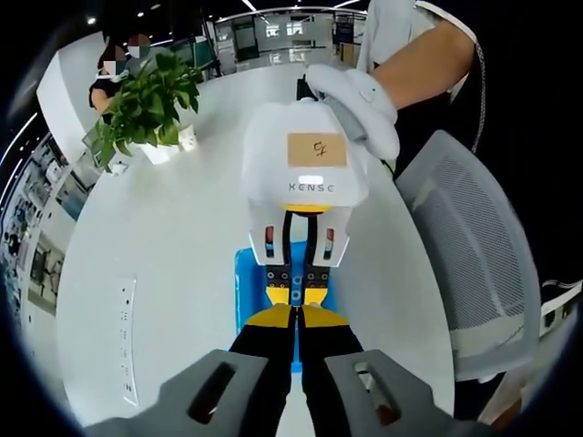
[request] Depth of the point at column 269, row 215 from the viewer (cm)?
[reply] Maybe 14.9 cm.
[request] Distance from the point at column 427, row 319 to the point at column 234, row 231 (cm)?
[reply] Around 36.3 cm.
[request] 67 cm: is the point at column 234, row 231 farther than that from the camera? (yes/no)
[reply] no
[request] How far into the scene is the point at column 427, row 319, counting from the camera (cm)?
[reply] Roughly 21.8 cm from the viewpoint.
